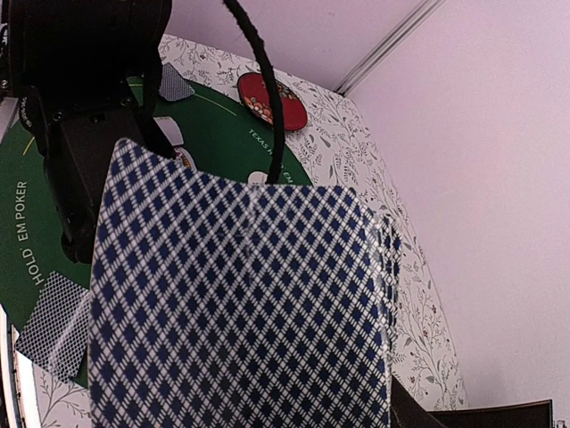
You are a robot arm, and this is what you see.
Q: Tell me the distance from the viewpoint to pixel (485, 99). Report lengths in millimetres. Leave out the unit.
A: 522
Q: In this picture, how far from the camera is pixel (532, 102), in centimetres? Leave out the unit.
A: 43.9
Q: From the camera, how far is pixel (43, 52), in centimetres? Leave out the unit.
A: 8.9
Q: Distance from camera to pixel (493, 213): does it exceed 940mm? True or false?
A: False
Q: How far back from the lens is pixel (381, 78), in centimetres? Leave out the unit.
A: 75.0
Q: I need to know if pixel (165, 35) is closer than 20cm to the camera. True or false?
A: False
